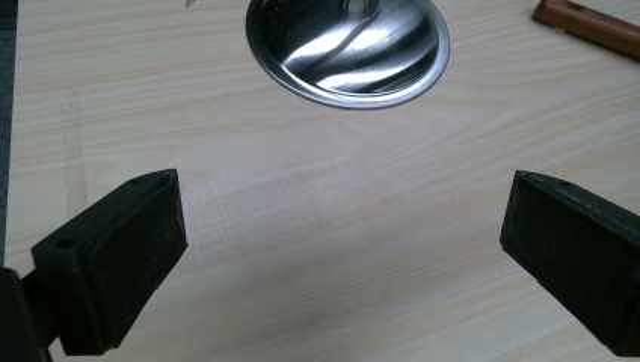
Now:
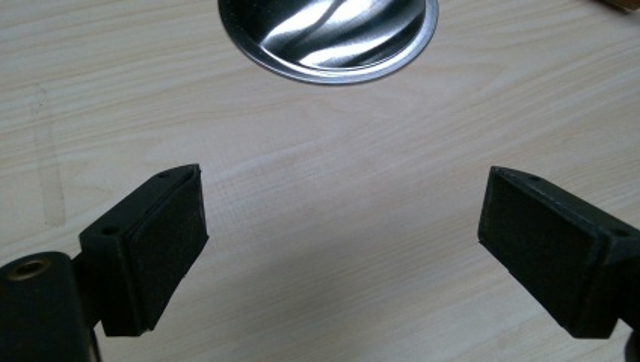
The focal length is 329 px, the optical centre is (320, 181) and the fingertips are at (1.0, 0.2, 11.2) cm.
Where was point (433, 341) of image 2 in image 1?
[437, 359]
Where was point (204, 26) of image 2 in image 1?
[231, 45]
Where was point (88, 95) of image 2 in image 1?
[117, 101]
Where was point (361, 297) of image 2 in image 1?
[369, 312]
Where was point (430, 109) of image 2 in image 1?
[440, 138]
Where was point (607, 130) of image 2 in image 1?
[604, 169]
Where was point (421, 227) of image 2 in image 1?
[429, 248]
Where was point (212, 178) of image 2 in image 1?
[231, 189]
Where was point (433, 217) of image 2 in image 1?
[441, 240]
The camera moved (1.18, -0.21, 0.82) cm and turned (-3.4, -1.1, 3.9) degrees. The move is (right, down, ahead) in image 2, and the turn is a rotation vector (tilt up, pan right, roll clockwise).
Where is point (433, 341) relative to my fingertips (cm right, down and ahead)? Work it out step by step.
Match in image 1: (437, 359)
Lens distortion: small
Corrected for the turn = (437, 359) rotated by (3.4, 1.1, -3.9) degrees = (452, 327)
Shift in x = 452 - 433 = 19 px
Pixels from centre = 452 - 320 = 132 px
Depth = (focal length × move right - pixels from centre × move ahead) / shift = (329 × 1.18 - 132 × 0.82) / 19 = (388.22 - 108.24) / 19 = 279.98 / 19 = 14.7 cm
Right of the camera = (x - centre x) × depth / focal length = (433 - 320) × 14.7 / 329 = 5.0 cm
Down from the camera = (y - centre y) × depth / focal length = (341 - 181) × 14.7 / 329 = 7.1 cm
Offset = (right, down, depth) - fingertips = (5.0, 7.1, 14.7) - (1.0, 0.2, 11.2) = (4.0, 6.9, 3.5) cm
Between the fingers? no
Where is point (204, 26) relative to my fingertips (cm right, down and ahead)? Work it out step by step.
Match in image 1: (231, 45)
Lens distortion: small
Corrected for the turn = (231, 45) rotated by (3.4, 1.1, -3.9) degrees = (226, 29)
Shift in x = 226 - 204 = 22 px
Pixels from centre = 226 - 320 = -94 px
Depth = (focal length × move right - pixels from centre × move ahead) / shift = (329 × 1.18 - (-94) × 0.82) / 22 = (388.22 - (-77.08)) / 22 = 465.3 / 22 = 21.2 cm
Right of the camera = (x - centre x) × depth / focal length = (204 - 320) × 21.2 / 329 = -7.5 cm
Down from the camera = (y - centre y) × depth / focal length = (26 - 181) × 21.2 / 329 = -10.0 cm
Offset = (right, down, depth) - fingertips = (-7.5, -10.0, 21.2) - (1.0, 0.2, 11.2) = (-8.5, -10.2, 10.0) cm
Between the fingers? no
